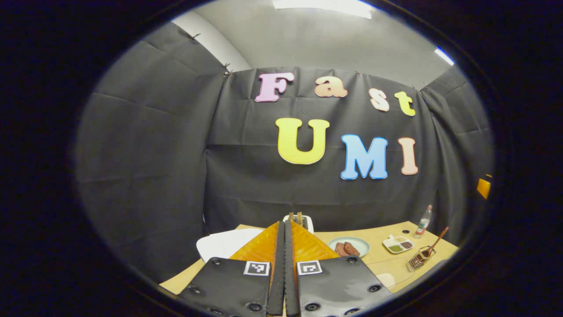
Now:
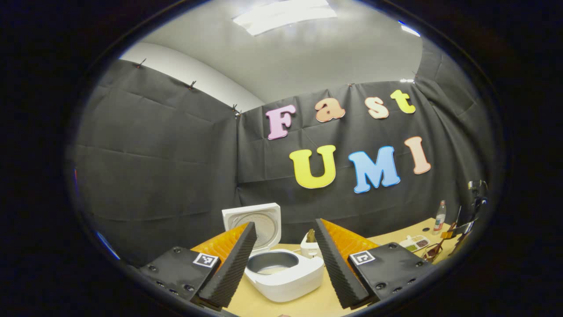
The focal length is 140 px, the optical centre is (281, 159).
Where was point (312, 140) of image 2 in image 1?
[304, 111]
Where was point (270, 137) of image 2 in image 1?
[257, 99]
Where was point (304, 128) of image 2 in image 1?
[299, 97]
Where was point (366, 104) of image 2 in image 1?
[370, 93]
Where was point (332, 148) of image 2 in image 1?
[326, 124]
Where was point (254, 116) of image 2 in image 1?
[246, 77]
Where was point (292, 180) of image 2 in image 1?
[272, 150]
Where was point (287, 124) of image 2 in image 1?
[281, 90]
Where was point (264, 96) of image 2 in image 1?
[258, 66]
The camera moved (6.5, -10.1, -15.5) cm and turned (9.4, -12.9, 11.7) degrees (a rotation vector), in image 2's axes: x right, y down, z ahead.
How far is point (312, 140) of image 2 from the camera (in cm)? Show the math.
In image 1: (304, 111)
Lens distortion: too large to triangulate
Depth by eye ≈ 106.5 cm
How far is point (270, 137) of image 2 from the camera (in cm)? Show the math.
In image 1: (257, 99)
Lens distortion: too large to triangulate
Depth by eye ≈ 121.5 cm
